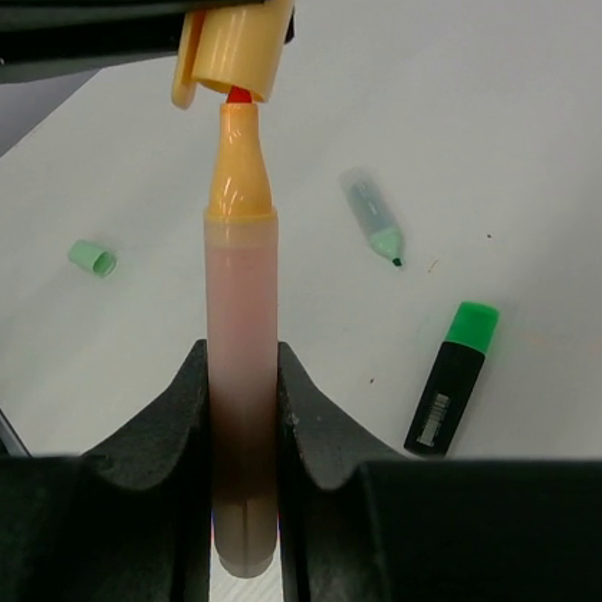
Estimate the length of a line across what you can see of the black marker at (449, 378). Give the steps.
True size ~ 2.6 cm
Edge pixels: (432, 371), (473, 388)
Size in the image = sqrt((473 - 432)**2 + (388 - 371)**2) = 44 px
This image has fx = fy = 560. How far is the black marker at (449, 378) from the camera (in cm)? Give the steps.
Depth = focal length * true size / size in the image = 560 * 2.6 / 44 = 33.1 cm
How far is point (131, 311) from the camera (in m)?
0.48
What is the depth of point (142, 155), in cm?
58.7
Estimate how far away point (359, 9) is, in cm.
60.2
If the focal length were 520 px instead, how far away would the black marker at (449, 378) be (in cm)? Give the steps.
Depth = focal length * true size / size in the image = 520 * 2.6 / 44 = 30.7 cm
